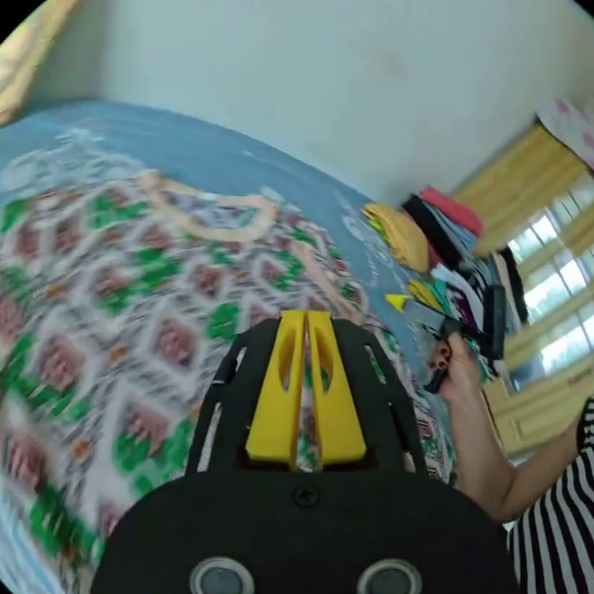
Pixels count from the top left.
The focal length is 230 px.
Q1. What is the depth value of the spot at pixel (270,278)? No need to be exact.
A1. 22cm

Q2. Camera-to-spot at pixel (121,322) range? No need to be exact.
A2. 13cm

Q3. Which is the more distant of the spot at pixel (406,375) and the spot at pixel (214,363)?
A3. The spot at pixel (406,375)

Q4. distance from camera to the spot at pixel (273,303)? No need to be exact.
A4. 20cm

